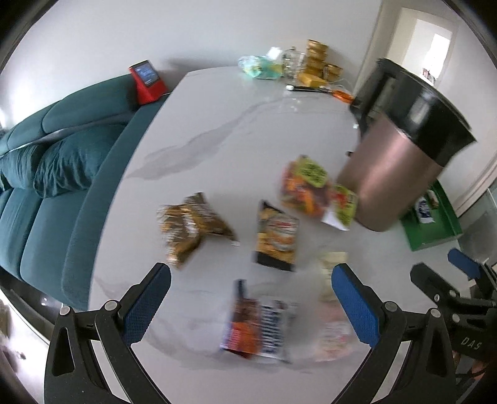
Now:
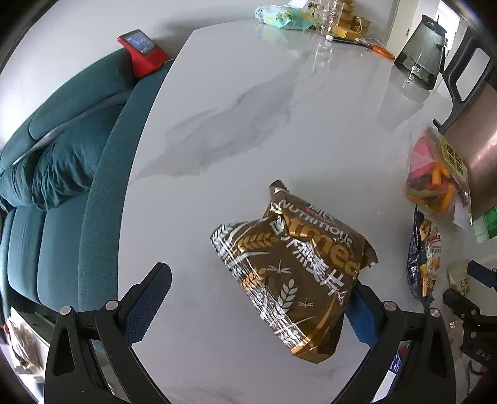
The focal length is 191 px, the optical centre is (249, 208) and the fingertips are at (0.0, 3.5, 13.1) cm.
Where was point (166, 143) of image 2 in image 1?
[143, 163]
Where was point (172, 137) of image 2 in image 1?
[148, 159]
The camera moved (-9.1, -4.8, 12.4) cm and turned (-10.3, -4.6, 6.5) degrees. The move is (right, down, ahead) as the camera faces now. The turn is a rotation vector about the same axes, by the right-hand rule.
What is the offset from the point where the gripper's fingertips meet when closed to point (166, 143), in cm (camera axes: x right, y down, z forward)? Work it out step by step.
Match in image 1: (143, 163)
Lens distortion: too large to triangulate
Depth by eye ≈ 16.7 cm
Right of the camera ≈ -8.2 cm
Down from the camera ≈ -6.4 cm
Offset = (right, down, depth) - fingertips = (-8.2, -6.4, 16.7) - (0.0, 3.5, 13.1) = (-8.2, -9.9, 3.6) cm
Between the fingers? no
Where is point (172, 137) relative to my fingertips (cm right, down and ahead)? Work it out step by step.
Match in image 1: (148, 159)
Lens distortion: too large to triangulate
Depth by eye ≈ 17.1 cm
Right of the camera ≈ -7.7 cm
Down from the camera ≈ -7.2 cm
Offset = (right, down, depth) - fingertips = (-7.7, -7.2, 17.1) - (0.0, 3.5, 13.1) = (-7.7, -10.7, 4.0) cm
Between the fingers? no
